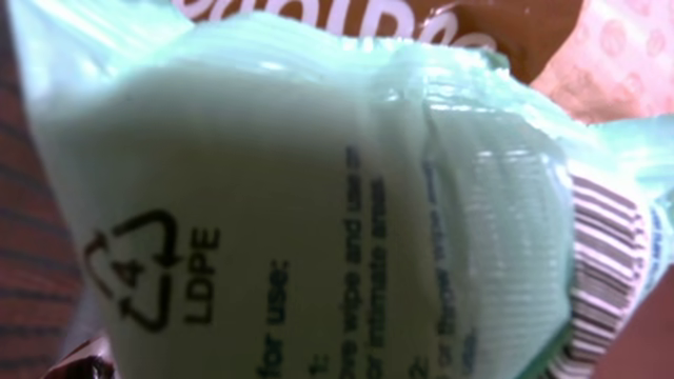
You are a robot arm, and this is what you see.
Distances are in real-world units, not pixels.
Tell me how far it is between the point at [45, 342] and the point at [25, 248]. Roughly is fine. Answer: 12 cm
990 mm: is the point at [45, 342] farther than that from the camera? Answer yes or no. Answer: No
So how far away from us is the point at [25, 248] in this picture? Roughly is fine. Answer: 36 cm
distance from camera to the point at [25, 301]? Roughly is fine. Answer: 37 cm
